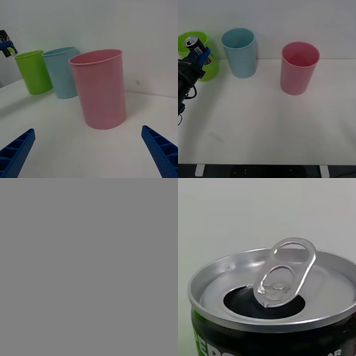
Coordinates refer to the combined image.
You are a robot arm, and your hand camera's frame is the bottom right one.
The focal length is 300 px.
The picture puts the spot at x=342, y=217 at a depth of three hundred eighty-eight millimetres.
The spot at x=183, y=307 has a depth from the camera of three hundred sixty-nine millimetres.
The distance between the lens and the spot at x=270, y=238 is three hundred seventy-two millimetres.
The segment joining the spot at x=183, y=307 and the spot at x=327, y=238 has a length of two hundred three millimetres.
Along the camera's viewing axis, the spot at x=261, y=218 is three hundred sixty-two millimetres out.
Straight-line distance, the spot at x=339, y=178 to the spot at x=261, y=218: one hundred twelve millimetres.
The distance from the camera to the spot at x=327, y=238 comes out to three hundred ninety-one millimetres.
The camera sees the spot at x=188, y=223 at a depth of three hundred forty-three millimetres.
